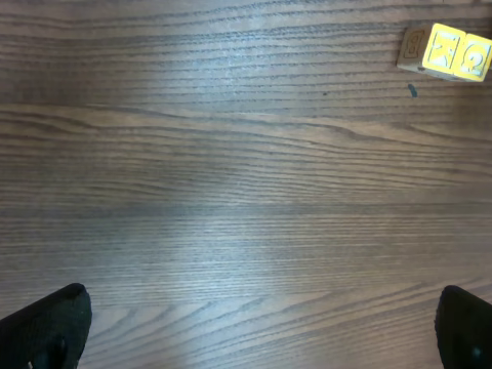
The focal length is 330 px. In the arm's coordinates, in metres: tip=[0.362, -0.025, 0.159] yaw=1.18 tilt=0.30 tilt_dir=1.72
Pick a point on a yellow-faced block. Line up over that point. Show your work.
Yellow-faced block: at (475, 54)
Spot straight below the gripper: (200, 164)
Error right in the image ~ 0.201 m
Error up in the image ~ 0.082 m
Image right, in the arm's axes = (cos(yaw), sin(yaw)) = (cos(1.18), sin(1.18)) = (0.381, 0.925)
Image up, in the arm's axes = (-sin(yaw), cos(yaw)) = (-0.925, 0.381)
Move = error right * image right + error up * image up = 0.201 * (0.381, 0.925) + 0.082 * (-0.925, 0.381) = (0.001, 0.217) m
New position = tip + move = (0.362, -0.025) + (0.001, 0.217) = (0.363, 0.192) m
Length of the move = sqrt(0.001**2 + 0.217**2) = 0.217 m
Lined up already (within 0.02 m)? 0.217 >= 0.02, so no
